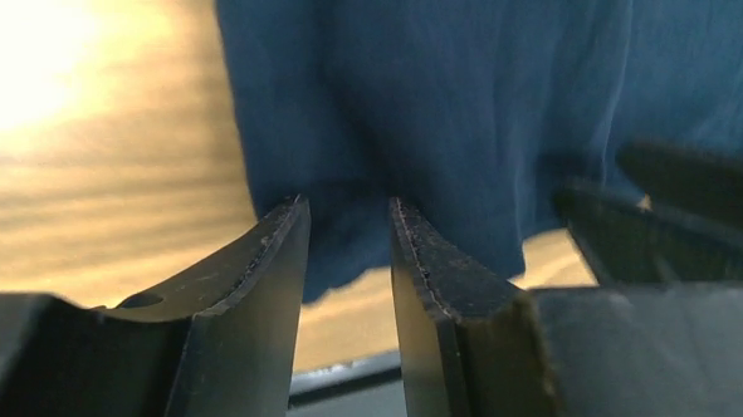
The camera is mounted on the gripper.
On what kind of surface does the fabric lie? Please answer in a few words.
On a wood-grained surface
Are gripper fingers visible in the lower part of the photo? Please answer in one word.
Yes
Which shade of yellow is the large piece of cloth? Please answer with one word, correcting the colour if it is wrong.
Blue
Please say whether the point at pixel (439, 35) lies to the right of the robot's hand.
Yep.
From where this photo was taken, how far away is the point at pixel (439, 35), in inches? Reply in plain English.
The point at pixel (439, 35) is at a depth of 6.1 inches.
